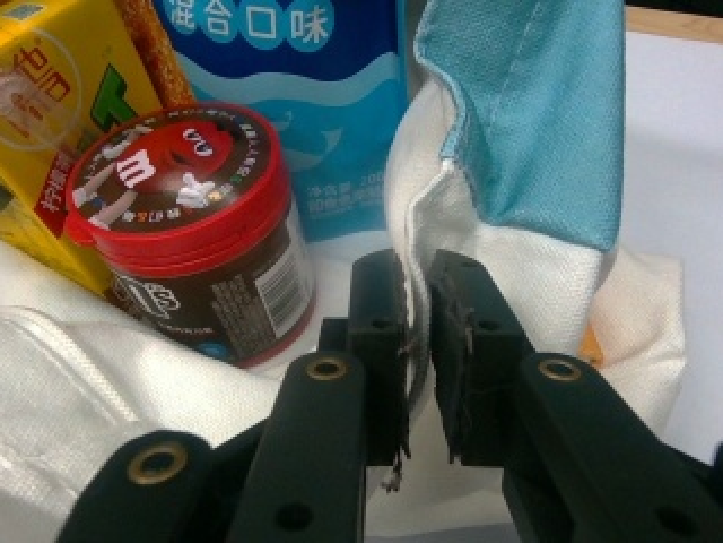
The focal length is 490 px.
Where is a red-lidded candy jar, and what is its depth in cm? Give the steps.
Pixel: (193, 227)
Edge pixels: (105, 262), (285, 219)
Apparent span = √((285 − 105)² + (262 − 219)²) = 185 px
Real span ≈ 5.2 cm
Depth = focal length × real span / apparent span = 490 × 5.2 / 185 = 13.8 cm
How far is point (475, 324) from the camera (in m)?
0.078
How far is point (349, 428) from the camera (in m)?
0.061
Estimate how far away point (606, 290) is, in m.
0.152
